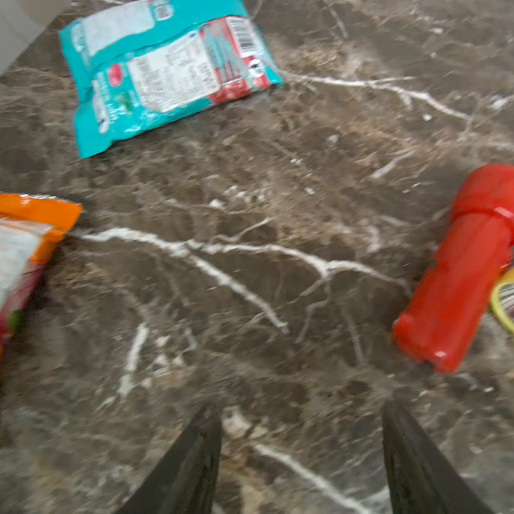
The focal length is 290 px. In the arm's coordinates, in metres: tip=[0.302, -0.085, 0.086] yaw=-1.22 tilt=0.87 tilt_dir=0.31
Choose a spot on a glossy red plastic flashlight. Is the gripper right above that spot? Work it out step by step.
Glossy red plastic flashlight: pixel (499, 195)
Where the gripper would land: (294, 405)
Offset right in the picture ≈ 0.119 m
Offset up in the picture ≈ 0.106 m
Picture right, in the arm's axes = (cos(yaw), sin(yaw)) = (cos(-1.22), sin(-1.22)) = (0.344, -0.939)
Picture up, in the arm's axes = (-sin(yaw), cos(yaw)) = (0.939, 0.344)
Move = offset right × picture right + offset up × picture up = 0.119 × (0.344, -0.939) + 0.106 × (0.939, 0.344) = (0.140, -0.075) m
New position = tip + move = (0.302, -0.085) + (0.140, -0.075) = (0.442, -0.160) m
Distance to move = √(0.140² + (-0.075)²) = 0.159 m
Lined up (within 0.02 m)? 0.159 ≥ 0.02, so no
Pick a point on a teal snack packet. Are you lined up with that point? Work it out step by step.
Teal snack packet: pixel (162, 59)
Where the gripper would land: (294, 405)
Offset right in the picture ≈ -0.104 m
Offset up in the picture ≈ 0.228 m
Picture right, in the arm's axes = (cos(yaw), sin(yaw)) = (cos(-1.22), sin(-1.22)) = (0.344, -0.939)
Picture up, in the arm's axes = (-sin(yaw), cos(yaw)) = (0.939, 0.344)
Move = offset right × picture right + offset up × picture up = -0.104 × (0.344, -0.939) + 0.228 × (0.939, 0.344) = (0.178, 0.176) m
New position = tip + move = (0.302, -0.085) + (0.178, 0.176) = (0.480, 0.091) m
Distance to move = √(0.178² + 0.176²) = 0.250 m
Lined up (within 0.02 m)? 0.250 ≥ 0.02, so no
